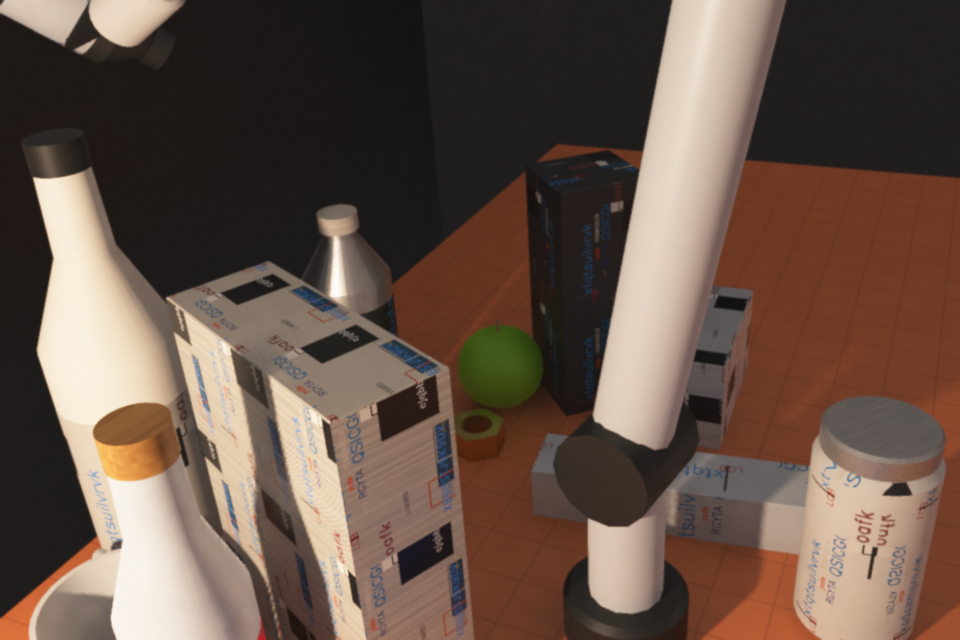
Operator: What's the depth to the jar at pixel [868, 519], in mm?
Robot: 490 millimeters.
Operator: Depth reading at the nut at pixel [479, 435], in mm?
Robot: 715 millimeters.
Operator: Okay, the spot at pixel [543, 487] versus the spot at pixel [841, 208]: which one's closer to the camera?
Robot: The spot at pixel [543, 487].
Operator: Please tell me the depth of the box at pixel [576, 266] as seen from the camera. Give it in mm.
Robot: 705 millimeters.
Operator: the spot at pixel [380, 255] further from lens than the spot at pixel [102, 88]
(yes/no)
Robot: Yes.
